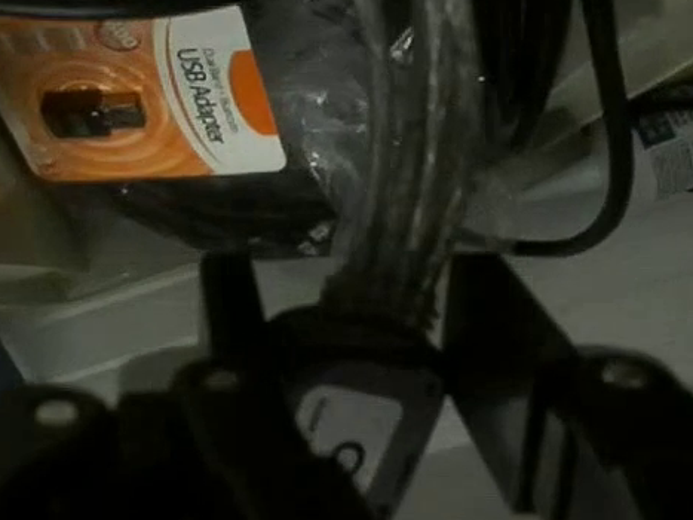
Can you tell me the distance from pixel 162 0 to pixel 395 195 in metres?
0.136

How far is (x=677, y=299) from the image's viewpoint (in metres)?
0.412

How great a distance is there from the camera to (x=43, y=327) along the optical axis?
0.448m

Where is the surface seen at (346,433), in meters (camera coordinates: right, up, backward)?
(0.000, -0.025, -0.162)

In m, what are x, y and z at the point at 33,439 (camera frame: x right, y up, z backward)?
(-0.032, -0.018, -0.108)

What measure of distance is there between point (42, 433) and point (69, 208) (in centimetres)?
31.0

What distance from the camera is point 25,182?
363mm

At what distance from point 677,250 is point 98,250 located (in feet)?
0.707

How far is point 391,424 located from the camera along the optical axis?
0.164 m

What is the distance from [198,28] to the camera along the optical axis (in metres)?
0.312

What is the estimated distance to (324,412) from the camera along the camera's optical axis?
0.159 meters

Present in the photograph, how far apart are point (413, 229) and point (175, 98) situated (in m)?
0.179

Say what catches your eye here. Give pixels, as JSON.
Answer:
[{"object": "cable", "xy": [428, 86]}]

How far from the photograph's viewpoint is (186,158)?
345mm

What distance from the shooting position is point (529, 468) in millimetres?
137
